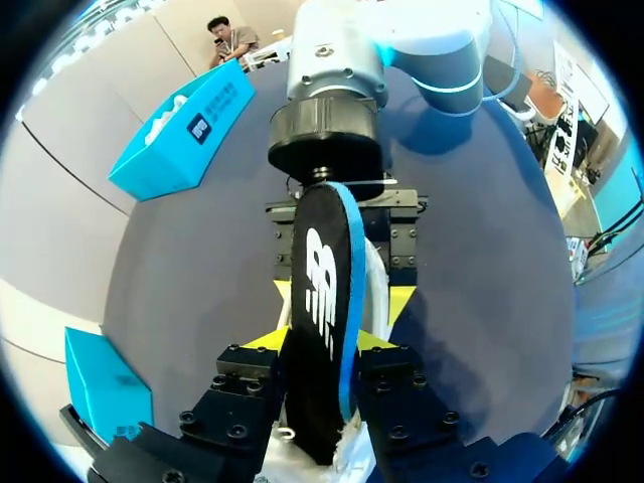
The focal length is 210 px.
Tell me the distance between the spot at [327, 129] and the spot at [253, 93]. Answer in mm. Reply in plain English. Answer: The segment joining the spot at [327, 129] and the spot at [253, 93] has a length of 580 mm.
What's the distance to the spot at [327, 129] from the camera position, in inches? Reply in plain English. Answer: The spot at [327, 129] appears at a camera distance of 3.5 in.
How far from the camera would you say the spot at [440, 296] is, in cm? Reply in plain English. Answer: The spot at [440, 296] is at a depth of 18.8 cm.
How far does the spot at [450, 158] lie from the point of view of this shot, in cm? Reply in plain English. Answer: The camera is separated from the spot at [450, 158] by 24.4 cm.
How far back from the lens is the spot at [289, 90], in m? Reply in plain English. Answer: Measured from the camera, the spot at [289, 90] is 0.152 m away.
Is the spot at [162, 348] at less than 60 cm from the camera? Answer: yes
